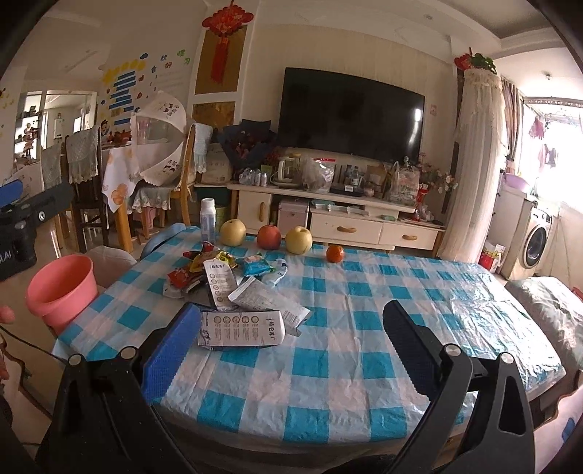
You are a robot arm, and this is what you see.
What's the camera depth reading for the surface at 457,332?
36.8 centimetres

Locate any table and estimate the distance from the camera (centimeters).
364,292, 50.8 centimetres

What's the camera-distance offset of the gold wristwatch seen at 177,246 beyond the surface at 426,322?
I can't spot any gold wristwatch.

